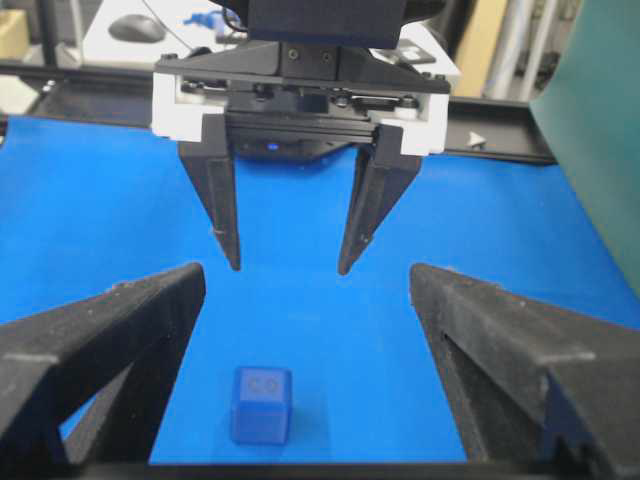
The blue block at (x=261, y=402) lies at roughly 421 mm from the camera.
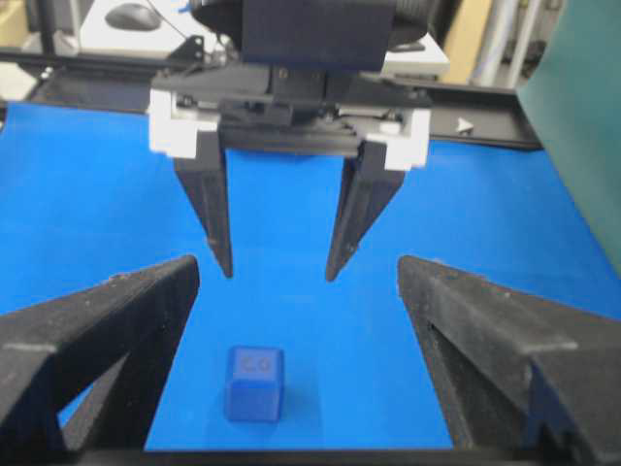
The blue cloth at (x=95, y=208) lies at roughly 624 mm from the camera.
